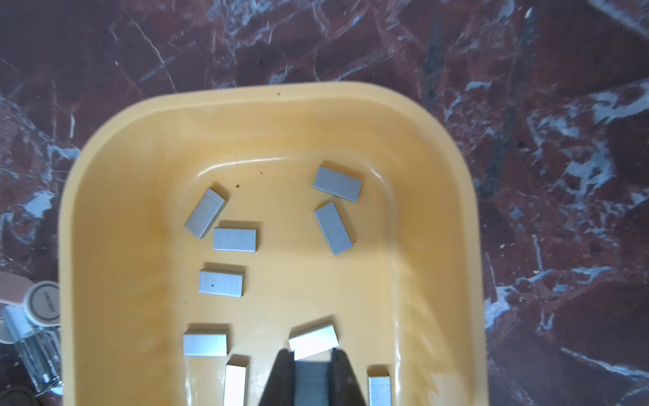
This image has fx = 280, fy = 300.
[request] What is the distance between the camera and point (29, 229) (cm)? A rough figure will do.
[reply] 18 cm
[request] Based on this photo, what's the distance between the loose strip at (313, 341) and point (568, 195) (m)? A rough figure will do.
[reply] 0.17 m
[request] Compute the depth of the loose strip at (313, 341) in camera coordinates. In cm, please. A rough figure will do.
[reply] 17 cm
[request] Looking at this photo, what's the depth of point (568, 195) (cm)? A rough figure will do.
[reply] 17 cm
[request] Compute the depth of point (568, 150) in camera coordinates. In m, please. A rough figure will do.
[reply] 0.17 m
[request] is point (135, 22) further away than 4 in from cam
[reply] Yep
